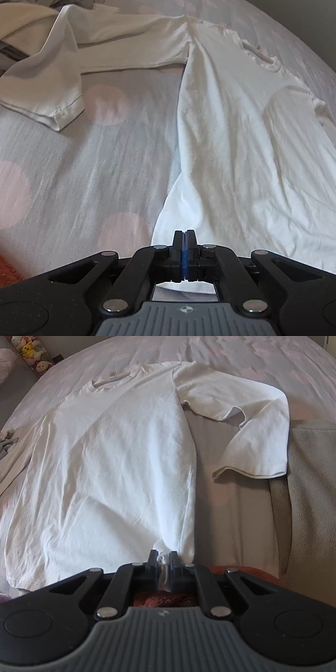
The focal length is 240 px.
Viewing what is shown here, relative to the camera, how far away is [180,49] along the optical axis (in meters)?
0.417

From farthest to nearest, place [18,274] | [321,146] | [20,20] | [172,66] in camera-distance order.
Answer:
[321,146] > [172,66] > [20,20] > [18,274]

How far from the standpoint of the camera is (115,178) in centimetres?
26.7

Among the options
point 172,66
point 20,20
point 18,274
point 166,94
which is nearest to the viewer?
point 18,274

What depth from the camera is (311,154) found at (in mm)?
486

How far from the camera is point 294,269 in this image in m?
0.076

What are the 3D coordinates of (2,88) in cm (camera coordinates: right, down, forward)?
(-21.9, -10.6, 24.3)

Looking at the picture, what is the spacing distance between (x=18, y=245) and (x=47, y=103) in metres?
0.170

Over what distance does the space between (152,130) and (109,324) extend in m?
0.284

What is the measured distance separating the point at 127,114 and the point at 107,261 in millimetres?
254

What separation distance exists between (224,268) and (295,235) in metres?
0.328

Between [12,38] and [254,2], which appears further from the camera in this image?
[254,2]

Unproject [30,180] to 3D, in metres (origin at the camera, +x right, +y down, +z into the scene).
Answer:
(-0.147, 0.011, 0.223)

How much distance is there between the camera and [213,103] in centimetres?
39.9

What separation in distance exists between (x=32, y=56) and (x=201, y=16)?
52.2 cm

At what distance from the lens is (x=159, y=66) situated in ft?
1.272

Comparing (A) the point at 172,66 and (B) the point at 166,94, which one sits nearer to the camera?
(B) the point at 166,94

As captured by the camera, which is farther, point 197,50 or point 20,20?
point 197,50

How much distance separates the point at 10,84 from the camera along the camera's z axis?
253 mm

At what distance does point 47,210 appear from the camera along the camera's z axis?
0.219 m

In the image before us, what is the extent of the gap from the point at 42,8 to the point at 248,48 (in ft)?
1.799

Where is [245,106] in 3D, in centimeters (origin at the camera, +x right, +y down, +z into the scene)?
(14.8, -12.2, 43.7)

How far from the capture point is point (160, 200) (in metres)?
0.281
